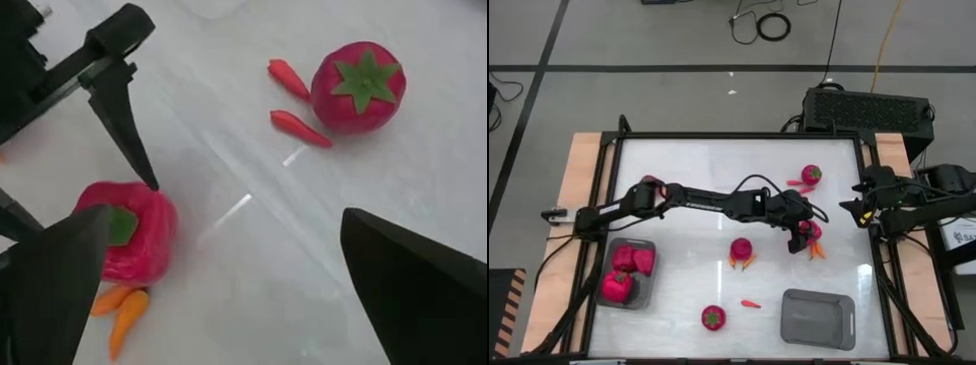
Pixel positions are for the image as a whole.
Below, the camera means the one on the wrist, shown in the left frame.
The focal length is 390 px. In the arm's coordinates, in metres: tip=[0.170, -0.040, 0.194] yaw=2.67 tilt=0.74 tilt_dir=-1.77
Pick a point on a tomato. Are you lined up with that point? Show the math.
Tomato: at (357, 88)
Spot straight below the gripper: (271, 267)
Offset right in the picture ~ 0.069 m
Offset up in the picture ~ 0.115 m
Picture right, in the arm's axes = (cos(yaw), sin(yaw)) = (cos(2.67), sin(2.67)) = (-0.891, 0.454)
Picture up, in the arm's axes = (-sin(yaw), cos(yaw)) = (-0.454, -0.891)
Move = offset right * picture right + offset up * picture up = 0.069 * (-0.891, 0.454) + 0.115 * (-0.454, -0.891) = (-0.114, -0.071) m
Target = tip + move = (0.170, -0.040) + (-0.114, -0.071) = (0.056, -0.111) m
Distance to move = sqrt((-0.114)**2 + (-0.071)**2) = 0.134 m
Lined up (within 0.02 m)? 0.134 >= 0.02, so no
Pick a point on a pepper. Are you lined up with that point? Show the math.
Pepper: at (122, 232)
Spot straight below the gripper: (271, 267)
Offset right in the picture ~ -0.090 m
Offset up in the picture ~ 0.018 m
Picture right, in the arm's axes = (cos(yaw), sin(yaw)) = (cos(2.67), sin(2.67)) = (-0.891, 0.454)
Picture up, in the arm's axes = (-sin(yaw), cos(yaw)) = (-0.454, -0.891)
Move = offset right * picture right + offset up * picture up = -0.090 * (-0.891, 0.454) + 0.018 * (-0.454, -0.891) = (0.072, -0.057) m
Target = tip + move = (0.170, -0.040) + (0.072, -0.057) = (0.242, -0.097) m
Distance to move = sqrt(0.072**2 + (-0.057)**2) = 0.092 m
Lined up (within 0.02 m)? 0.092 >= 0.02, so no
